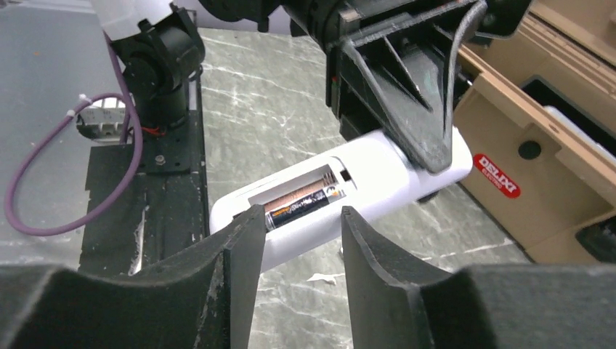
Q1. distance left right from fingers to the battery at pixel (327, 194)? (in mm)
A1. 13 mm to the right

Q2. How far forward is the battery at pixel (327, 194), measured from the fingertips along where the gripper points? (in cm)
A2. 1.0 cm

